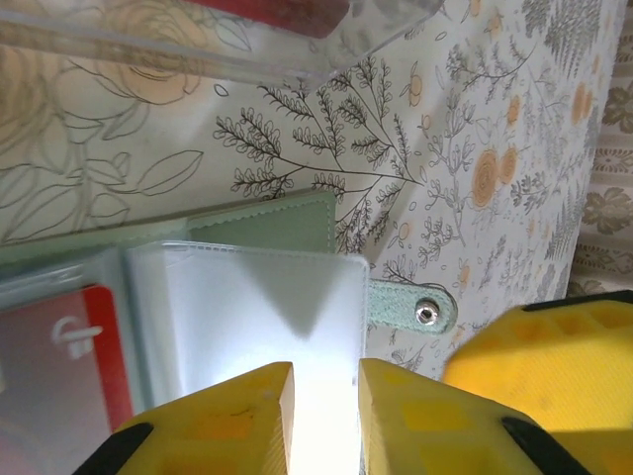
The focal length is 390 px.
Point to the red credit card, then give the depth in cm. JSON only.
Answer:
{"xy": [104, 332], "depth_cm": 8.8}

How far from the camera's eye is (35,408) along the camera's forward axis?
81 mm

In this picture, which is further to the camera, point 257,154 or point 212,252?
point 257,154

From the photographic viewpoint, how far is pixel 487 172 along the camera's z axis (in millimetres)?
257

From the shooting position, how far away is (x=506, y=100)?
255 millimetres

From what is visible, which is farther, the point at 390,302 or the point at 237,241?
the point at 390,302

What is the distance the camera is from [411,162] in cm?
18.8

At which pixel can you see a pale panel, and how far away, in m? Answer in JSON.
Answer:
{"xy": [247, 307], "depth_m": 0.102}

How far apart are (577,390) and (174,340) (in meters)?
0.11

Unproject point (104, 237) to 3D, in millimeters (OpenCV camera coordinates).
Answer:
(-53, 0, 94)

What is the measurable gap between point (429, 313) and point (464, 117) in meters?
0.12

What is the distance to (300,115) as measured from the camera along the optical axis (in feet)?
0.43

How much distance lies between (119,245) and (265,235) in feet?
0.15

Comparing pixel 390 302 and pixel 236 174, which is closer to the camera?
pixel 236 174

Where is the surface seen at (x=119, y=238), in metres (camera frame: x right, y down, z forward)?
(-0.050, 0.000, 0.096)

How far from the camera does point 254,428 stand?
0.06 meters

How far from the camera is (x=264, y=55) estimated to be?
0.382 feet

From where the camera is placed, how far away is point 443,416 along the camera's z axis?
0.222ft

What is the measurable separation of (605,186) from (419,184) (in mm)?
479
